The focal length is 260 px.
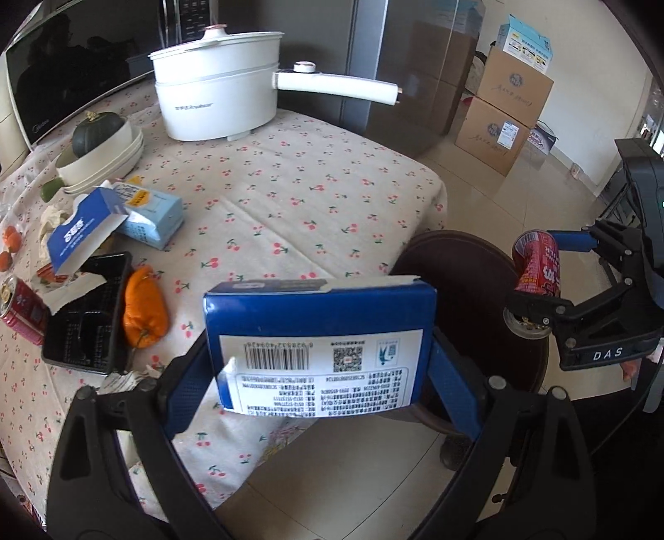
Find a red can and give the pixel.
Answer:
(21, 310)

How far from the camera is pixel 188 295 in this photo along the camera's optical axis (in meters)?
0.199

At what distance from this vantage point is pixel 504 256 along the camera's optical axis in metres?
0.297

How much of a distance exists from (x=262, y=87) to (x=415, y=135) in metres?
0.594

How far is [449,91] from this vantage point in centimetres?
75.5

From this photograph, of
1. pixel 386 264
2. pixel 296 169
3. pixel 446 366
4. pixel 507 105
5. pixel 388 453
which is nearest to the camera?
pixel 446 366

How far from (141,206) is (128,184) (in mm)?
52

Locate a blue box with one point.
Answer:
(320, 345)

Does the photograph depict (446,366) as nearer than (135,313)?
Yes

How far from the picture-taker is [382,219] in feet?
0.888

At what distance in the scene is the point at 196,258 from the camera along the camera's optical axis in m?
0.223

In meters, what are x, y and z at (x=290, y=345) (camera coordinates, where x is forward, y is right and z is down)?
(0.091, -0.011, 0.031)

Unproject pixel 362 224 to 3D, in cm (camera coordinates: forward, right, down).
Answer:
(26.4, 4.3, -3.8)

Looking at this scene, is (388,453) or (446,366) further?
(388,453)

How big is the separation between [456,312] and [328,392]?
0.397 m

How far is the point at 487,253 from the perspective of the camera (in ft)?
1.020

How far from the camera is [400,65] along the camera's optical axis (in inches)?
16.47

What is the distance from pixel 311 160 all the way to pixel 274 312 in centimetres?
29.5

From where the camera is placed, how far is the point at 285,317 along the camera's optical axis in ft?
0.293
